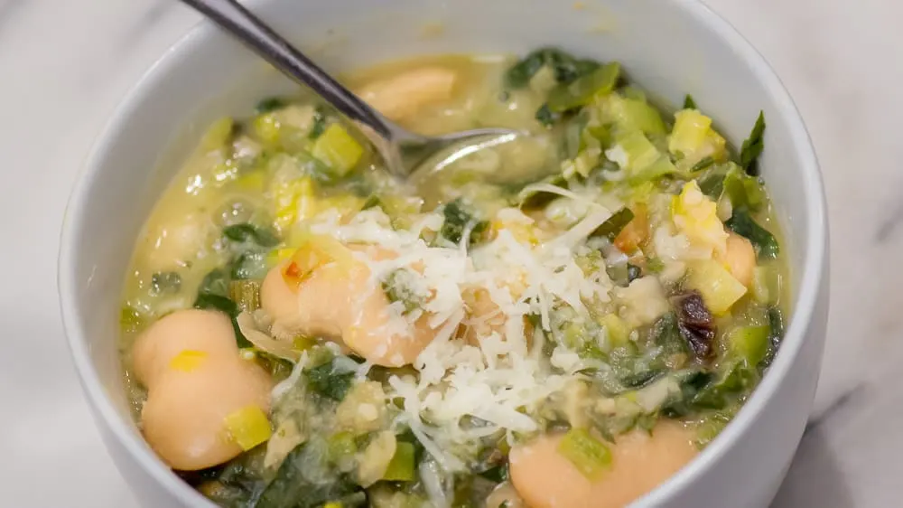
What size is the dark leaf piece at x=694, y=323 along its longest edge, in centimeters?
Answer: around 1.0 cm
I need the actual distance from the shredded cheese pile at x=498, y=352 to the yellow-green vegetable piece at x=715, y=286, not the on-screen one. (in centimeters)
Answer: around 3.4 cm
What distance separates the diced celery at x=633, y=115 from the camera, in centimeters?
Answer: around 24.6 cm
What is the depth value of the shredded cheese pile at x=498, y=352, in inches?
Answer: around 8.5 in
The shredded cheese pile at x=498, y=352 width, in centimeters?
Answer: around 3.4 cm
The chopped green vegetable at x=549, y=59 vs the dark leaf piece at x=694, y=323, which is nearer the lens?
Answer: the dark leaf piece
